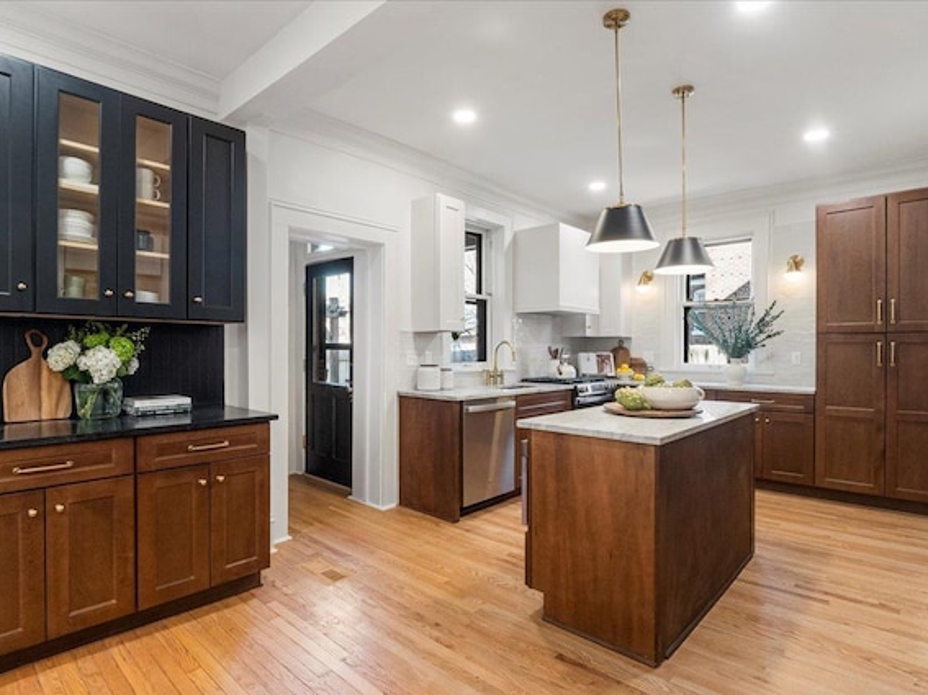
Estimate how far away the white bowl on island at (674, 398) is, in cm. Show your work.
Edge pixels: (641, 396), (704, 396)
True size ≈ 30.6 cm
Size in pixels = 704 - 641 = 63 px
Focal length ≈ 530 px
Distance from the camera = focal length × true size / size in pixels = 530 × 30.6 / 63 = 257.4 cm
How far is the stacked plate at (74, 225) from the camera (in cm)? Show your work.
Edge pixels: (58, 225), (94, 225)
True size ≈ 17.0 cm
Size in pixels = 94 - 58 = 36 px
Distance from the camera = focal length × true size / size in pixels = 530 × 17.0 / 36 = 250.3 cm
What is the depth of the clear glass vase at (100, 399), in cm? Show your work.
Edge pixels: (73, 399), (123, 399)
True size ≈ 25.1 cm
Size in pixels = 123 - 73 = 50 px
Distance from the camera = focal length × true size / size in pixels = 530 × 25.1 / 50 = 266.1 cm
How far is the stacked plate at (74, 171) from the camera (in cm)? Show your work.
Edge pixels: (59, 169), (92, 169)
True size ≈ 15.4 cm
Size in pixels = 92 - 59 = 33 px
Distance from the camera = focal length × true size / size in pixels = 530 × 15.4 / 33 = 247.3 cm
